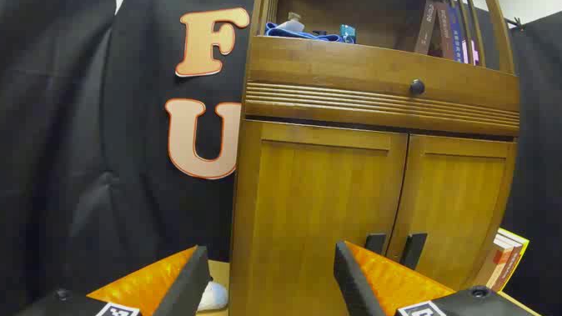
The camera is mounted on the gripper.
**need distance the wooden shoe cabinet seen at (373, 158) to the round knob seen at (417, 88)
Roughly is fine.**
13 centimetres.

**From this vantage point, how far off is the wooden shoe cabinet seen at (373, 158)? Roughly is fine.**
36 centimetres.

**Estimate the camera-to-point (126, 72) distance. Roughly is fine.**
85 centimetres.

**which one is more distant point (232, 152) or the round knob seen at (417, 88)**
Point (232, 152).

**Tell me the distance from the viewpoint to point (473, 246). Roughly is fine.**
35 centimetres.

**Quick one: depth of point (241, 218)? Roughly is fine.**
38 centimetres.

